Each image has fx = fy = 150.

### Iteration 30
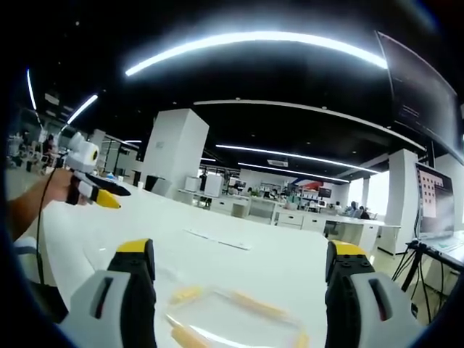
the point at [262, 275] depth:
1.1ft.

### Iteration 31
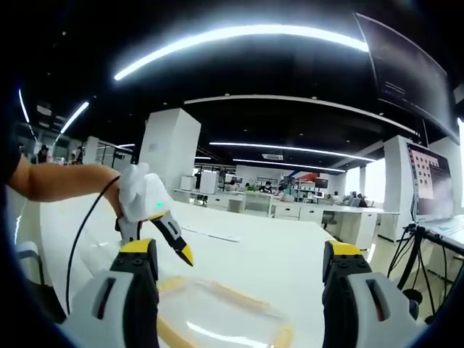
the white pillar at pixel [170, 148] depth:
9.6ft.

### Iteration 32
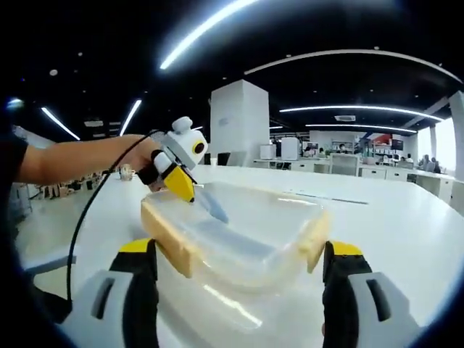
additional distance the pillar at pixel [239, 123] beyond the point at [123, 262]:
9.8ft.
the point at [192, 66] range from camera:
7.8ft.
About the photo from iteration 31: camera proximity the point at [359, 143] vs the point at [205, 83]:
The point at [205, 83].
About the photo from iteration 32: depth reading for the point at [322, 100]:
12.2ft.
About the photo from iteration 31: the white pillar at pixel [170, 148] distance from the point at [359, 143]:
16.7ft.
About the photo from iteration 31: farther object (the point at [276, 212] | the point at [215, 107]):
The point at [215, 107].
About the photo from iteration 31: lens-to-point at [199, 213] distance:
3.3ft.
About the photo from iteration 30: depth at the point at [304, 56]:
4.6ft.
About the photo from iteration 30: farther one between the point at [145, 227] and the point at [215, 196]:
The point at [215, 196].
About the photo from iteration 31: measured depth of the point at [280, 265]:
1.2ft.
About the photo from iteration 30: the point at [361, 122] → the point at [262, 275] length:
10.6ft.
